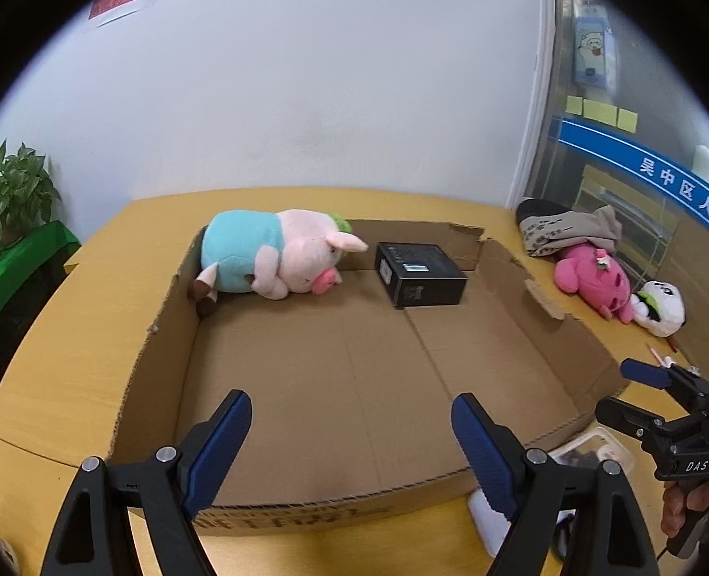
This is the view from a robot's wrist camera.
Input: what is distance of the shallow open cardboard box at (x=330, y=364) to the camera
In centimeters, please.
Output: From the viewpoint of this photo, the shallow open cardboard box at (x=330, y=364) is 28.0 centimeters away.
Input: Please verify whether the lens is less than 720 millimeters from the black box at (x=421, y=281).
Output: Yes.
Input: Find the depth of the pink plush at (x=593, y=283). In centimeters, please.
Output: The pink plush at (x=593, y=283) lies at roughly 44.4 centimeters from the camera.
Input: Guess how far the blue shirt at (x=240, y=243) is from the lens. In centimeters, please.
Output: Along the camera's viewing axis, the blue shirt at (x=240, y=243) is 28.6 centimeters out.
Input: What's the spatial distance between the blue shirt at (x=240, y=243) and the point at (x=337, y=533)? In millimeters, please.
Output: The distance separating the blue shirt at (x=240, y=243) and the point at (x=337, y=533) is roughly 277 millimeters.
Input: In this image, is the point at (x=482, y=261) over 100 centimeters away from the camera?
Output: No.
